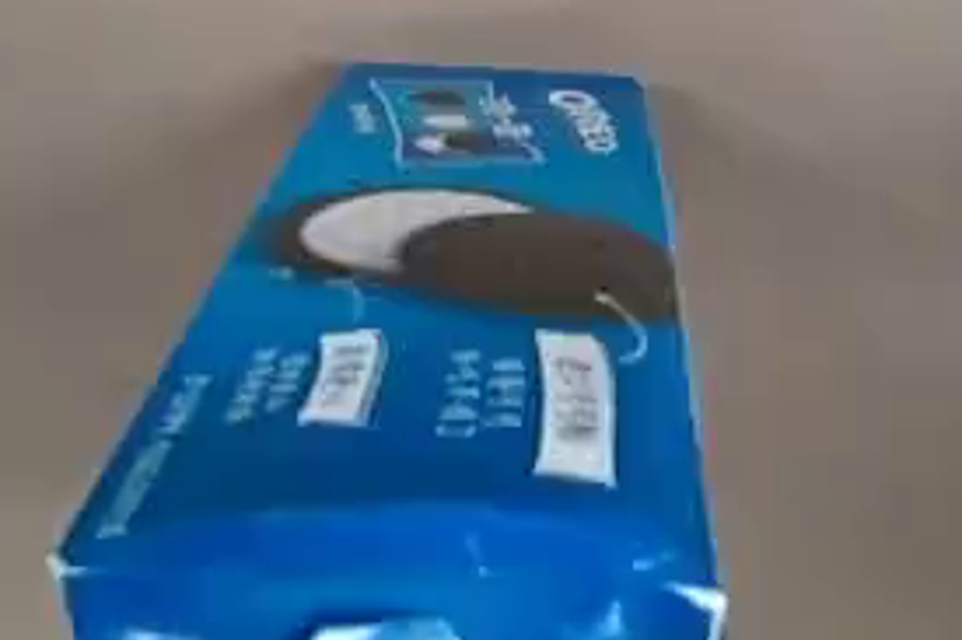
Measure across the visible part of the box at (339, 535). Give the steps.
Real size: about 5.2 cm
Endpoints: (72, 528), (712, 545)
Apparent size = sqrt((712 - 72)^2 + (545 - 528)^2) = 640 px
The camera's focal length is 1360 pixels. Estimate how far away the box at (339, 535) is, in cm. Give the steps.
Distance from the camera = focal length * real size / apparent size = 1360 * 5.2 / 640 = 11.1 cm
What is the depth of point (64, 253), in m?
0.292
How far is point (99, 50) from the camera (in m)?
0.284
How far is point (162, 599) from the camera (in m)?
0.108
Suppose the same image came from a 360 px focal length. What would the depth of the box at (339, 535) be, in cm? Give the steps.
Distance from the camera = focal length * real size / apparent size = 360 * 5.2 / 640 = 2.9 cm
